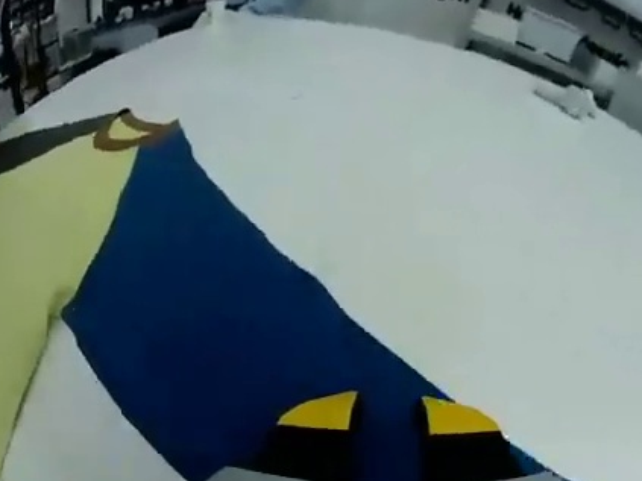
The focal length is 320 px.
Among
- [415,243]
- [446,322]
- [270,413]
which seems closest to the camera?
[270,413]

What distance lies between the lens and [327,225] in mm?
209

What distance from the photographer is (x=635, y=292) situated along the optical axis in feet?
0.540

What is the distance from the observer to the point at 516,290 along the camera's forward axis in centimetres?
17.2

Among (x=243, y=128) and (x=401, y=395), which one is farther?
(x=243, y=128)

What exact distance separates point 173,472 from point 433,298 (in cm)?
16.4

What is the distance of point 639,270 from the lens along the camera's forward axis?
0.180m

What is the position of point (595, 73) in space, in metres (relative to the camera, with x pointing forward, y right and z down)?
(1.141, 1.499, -1.004)

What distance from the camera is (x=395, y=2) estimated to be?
1938mm

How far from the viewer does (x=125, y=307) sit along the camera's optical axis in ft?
0.526

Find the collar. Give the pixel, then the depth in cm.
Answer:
(129, 129), 30.7 cm

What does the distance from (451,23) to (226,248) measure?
8.226ft

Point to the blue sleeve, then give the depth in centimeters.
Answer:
(228,311), 16.3 centimeters

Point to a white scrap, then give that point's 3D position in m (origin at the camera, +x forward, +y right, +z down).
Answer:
[569, 99], at (0.431, 0.456, -0.281)

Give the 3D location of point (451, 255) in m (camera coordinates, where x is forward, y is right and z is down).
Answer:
(0.192, 0.082, 0.010)

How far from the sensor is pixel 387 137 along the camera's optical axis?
0.959 feet

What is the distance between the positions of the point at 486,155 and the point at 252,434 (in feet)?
1.007

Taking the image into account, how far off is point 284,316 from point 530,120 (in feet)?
1.453

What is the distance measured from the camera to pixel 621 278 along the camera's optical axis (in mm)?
175

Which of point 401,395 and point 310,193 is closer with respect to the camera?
point 401,395
